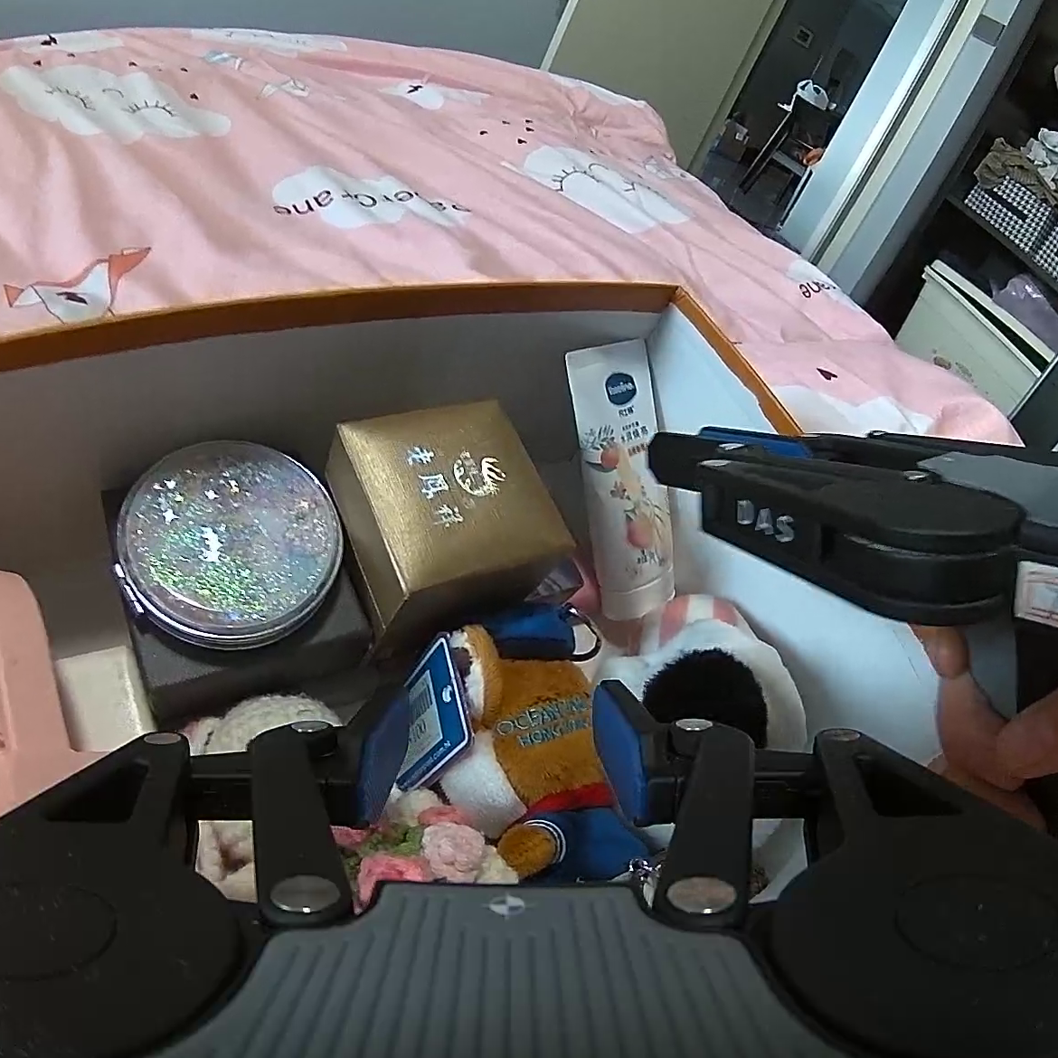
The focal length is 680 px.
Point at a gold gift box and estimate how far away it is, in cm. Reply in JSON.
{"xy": [448, 504], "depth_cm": 19.6}
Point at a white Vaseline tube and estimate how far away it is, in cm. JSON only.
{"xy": [616, 440], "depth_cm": 26.8}
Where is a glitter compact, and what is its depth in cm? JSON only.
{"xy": [231, 549], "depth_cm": 19.1}
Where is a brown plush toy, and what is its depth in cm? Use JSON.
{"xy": [539, 730], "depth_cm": 19.2}
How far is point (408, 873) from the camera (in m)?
0.14
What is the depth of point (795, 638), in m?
0.25
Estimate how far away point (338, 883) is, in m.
0.06
